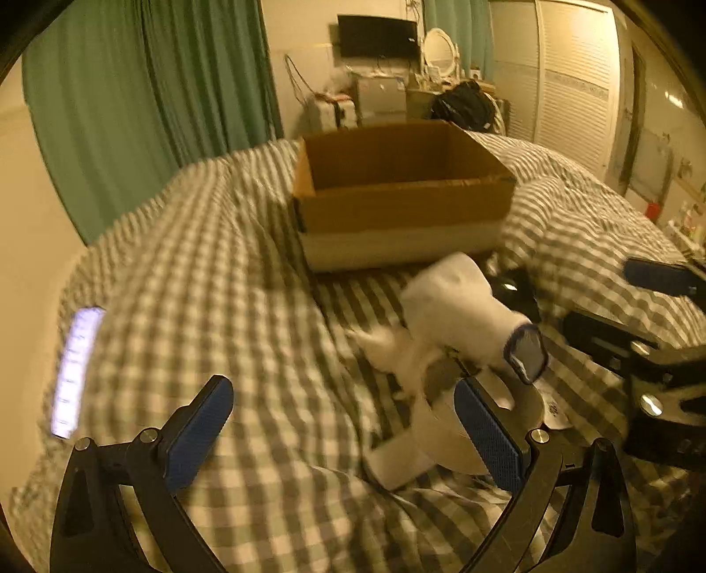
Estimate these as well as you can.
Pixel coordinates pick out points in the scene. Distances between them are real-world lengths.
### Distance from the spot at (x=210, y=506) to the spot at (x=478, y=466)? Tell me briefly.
5in or so.

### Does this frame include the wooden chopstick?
No.

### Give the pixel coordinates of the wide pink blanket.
I don't see any wide pink blanket in this image.

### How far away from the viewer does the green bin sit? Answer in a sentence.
I don't see a green bin.

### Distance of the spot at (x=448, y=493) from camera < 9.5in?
Yes.

